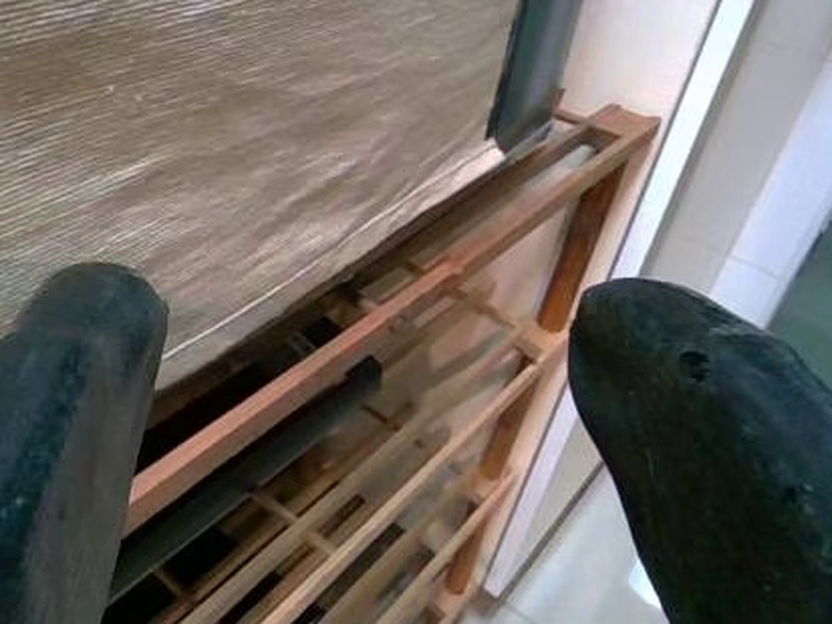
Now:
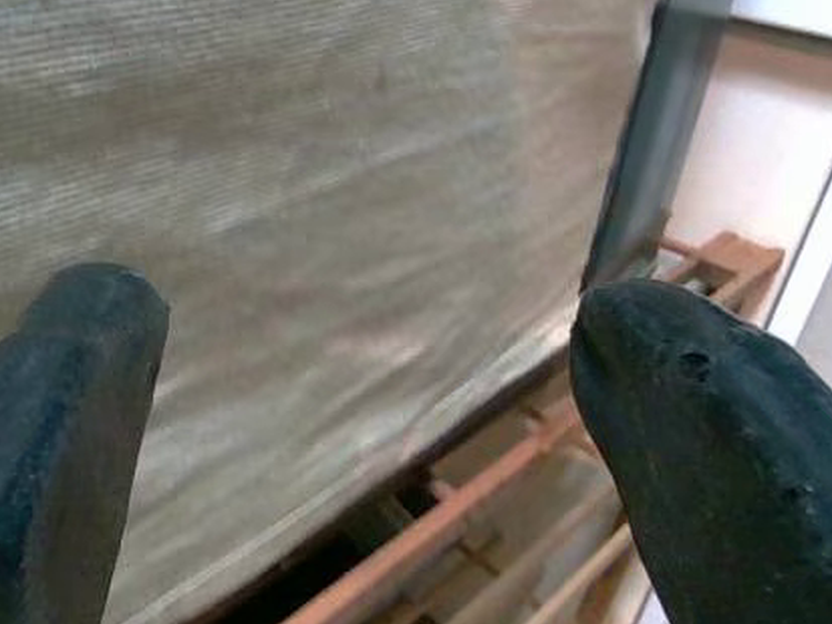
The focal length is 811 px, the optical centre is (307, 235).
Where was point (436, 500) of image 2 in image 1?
[356, 313]
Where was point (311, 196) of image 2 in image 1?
out of view
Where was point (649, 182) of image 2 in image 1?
[546, 39]
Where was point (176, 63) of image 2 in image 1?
out of view
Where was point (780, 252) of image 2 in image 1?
[657, 120]
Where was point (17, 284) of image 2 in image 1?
[29, 39]
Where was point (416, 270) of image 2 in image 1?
[350, 86]
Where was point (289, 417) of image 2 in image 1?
[244, 209]
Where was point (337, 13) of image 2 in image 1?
out of view
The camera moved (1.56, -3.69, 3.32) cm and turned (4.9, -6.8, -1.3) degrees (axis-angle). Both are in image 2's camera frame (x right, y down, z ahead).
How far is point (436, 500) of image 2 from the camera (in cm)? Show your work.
Match in image 1: (356, 313)
Lens distortion: small
With the camera's turn undone = (356, 313) rotated by (-4.9, 6.8, 1.3) degrees = (452, 388)
Parallax in y = 388 − 500 = -112 px
Pixels from centre = 388 − 235 = 153 px
Depth = (focal length × move down − pixels from centre × move ahead) / parallax = (811 × (-3.69) − 153 × 3.32) / (-112) = (-2992.59 − 507.96) / (-112) = -3500.55 / (-112) = 31.3 cm
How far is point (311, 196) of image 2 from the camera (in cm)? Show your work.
Match in image 1: out of view, so can't triangulate
Depth ≈ 19.4 cm
